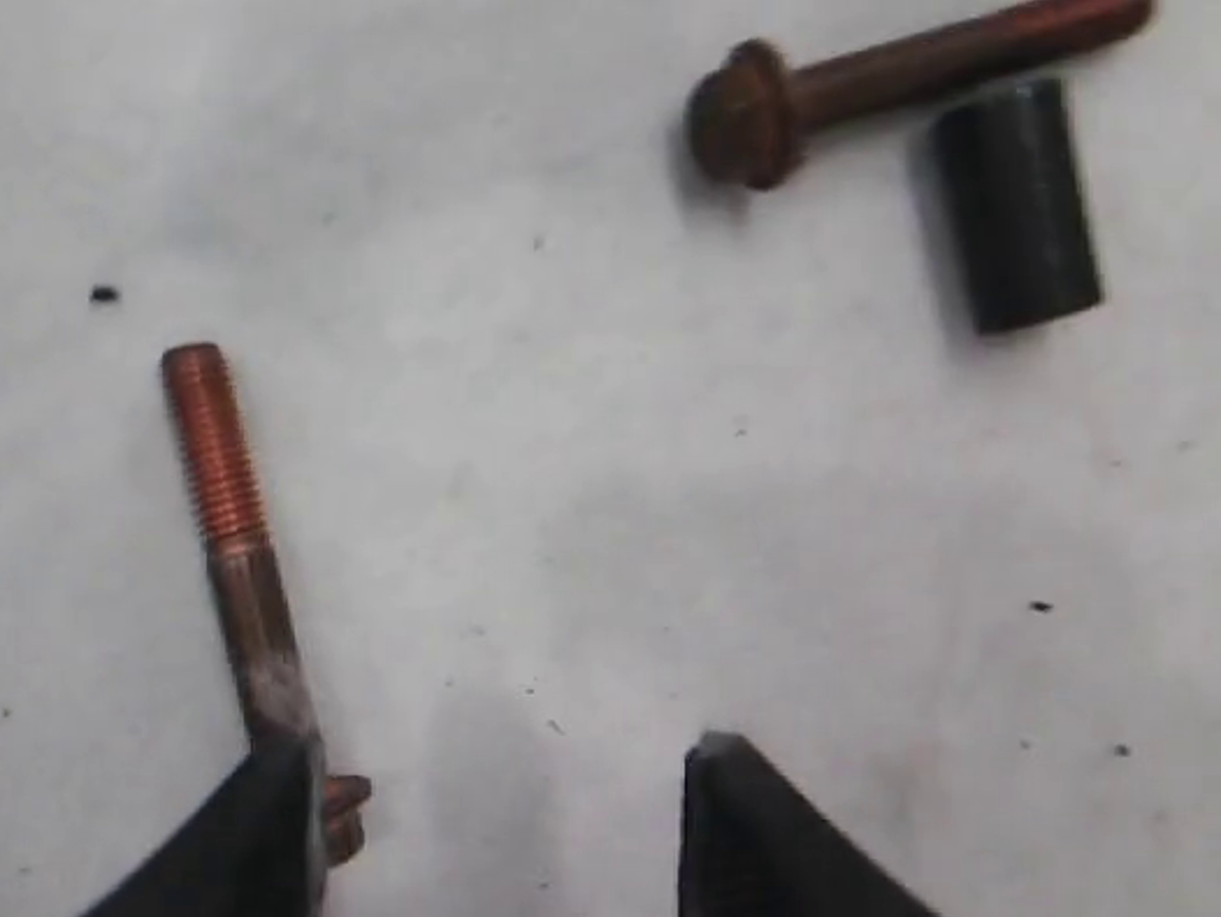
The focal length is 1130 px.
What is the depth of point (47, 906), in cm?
17.5
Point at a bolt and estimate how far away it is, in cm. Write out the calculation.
Pixel: (251, 600)
Edges: (170, 350), (343, 860)
Span in pixels = √((343 − 170)² + (860 − 350)²) = 539 px
Physical span ≈ 8.0 cm
Distance = focal length × physical span / span in pixels = 1130 × 8.0 / 539 = 16.8 cm
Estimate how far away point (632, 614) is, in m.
0.185
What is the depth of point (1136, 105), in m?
0.189
